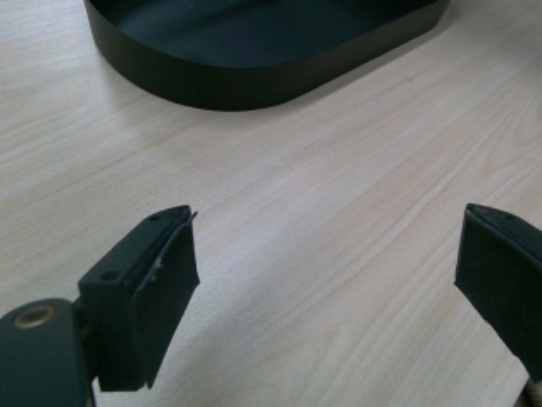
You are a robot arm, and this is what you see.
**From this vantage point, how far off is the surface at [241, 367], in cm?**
13.8 cm

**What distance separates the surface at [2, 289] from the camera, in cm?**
14.0 cm

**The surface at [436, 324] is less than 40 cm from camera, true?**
Yep

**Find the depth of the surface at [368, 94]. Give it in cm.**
23.0 cm

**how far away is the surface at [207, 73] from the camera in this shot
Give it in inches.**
7.1 in

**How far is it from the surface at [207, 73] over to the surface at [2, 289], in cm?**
12.3 cm

